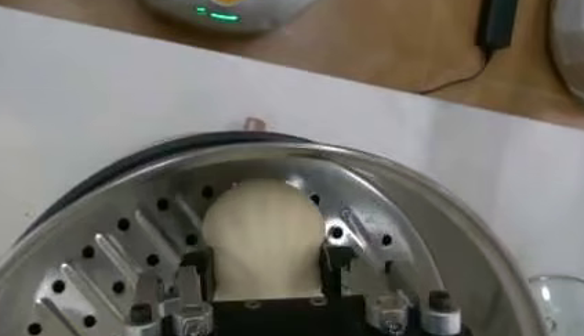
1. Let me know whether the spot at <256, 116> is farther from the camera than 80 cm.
No
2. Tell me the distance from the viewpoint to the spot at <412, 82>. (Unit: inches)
51.1 in
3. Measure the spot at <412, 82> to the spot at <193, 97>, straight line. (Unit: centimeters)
102.3 cm
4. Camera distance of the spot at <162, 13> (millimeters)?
1061 mm
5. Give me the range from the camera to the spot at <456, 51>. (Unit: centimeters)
133.9 cm
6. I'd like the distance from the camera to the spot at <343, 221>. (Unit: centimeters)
27.2 cm
